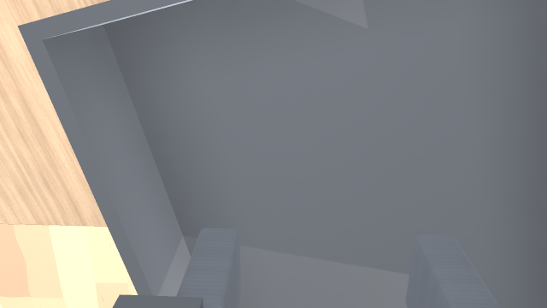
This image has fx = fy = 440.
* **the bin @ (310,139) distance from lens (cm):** 21.3
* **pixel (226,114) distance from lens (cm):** 20.9
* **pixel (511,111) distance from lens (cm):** 20.7
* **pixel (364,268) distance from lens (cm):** 24.1
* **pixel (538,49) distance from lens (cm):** 19.6
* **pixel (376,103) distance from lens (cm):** 20.7
